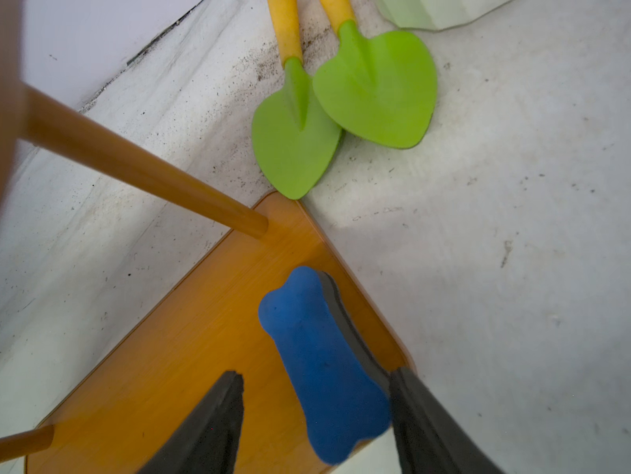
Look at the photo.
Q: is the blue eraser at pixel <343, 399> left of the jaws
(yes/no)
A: No
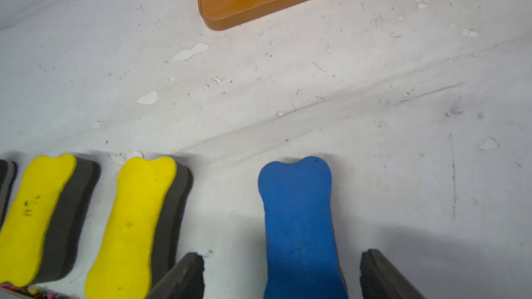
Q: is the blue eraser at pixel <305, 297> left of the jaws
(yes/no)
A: No
